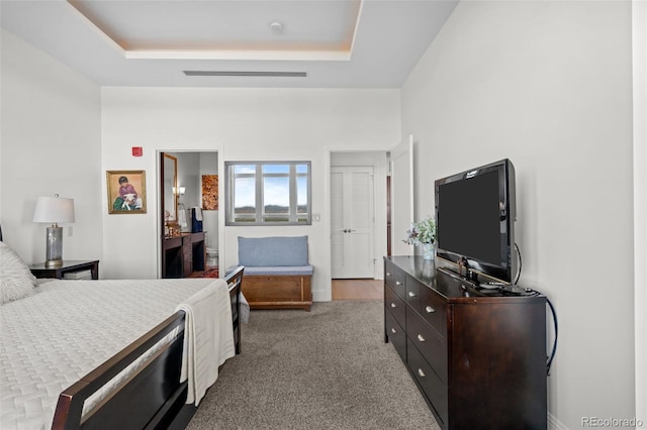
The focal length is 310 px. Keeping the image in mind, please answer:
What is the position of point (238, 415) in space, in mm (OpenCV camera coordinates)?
(-513, 1205, 1869)

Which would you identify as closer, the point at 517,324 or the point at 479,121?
the point at 517,324

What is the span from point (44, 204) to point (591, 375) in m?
4.30

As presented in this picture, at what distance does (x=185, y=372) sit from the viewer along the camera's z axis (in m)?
1.61

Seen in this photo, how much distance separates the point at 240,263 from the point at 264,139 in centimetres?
173

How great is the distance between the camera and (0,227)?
2740 millimetres

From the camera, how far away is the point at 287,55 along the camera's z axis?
3.50 meters

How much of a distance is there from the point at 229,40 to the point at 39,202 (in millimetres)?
2494

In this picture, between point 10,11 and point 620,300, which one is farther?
point 10,11

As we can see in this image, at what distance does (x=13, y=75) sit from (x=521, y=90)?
170 inches

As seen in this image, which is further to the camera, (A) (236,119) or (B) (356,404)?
(A) (236,119)

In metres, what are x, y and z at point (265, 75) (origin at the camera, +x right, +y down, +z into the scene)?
(-0.72, -1.73, 3.84)

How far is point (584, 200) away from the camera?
1.40 meters

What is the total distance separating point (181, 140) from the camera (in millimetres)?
4234

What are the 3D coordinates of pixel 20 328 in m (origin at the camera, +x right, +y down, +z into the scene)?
(-1.46, 0.55, 1.51)

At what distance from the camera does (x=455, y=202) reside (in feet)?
6.98

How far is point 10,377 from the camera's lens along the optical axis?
1038mm

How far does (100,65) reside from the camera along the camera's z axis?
361 cm

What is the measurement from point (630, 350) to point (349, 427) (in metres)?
1.36

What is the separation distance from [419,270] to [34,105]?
406cm

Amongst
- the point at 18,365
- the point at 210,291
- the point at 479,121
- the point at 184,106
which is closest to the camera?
the point at 18,365

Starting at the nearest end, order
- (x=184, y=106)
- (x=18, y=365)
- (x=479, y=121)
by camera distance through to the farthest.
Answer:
(x=18, y=365) < (x=479, y=121) < (x=184, y=106)

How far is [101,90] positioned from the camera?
4199 millimetres
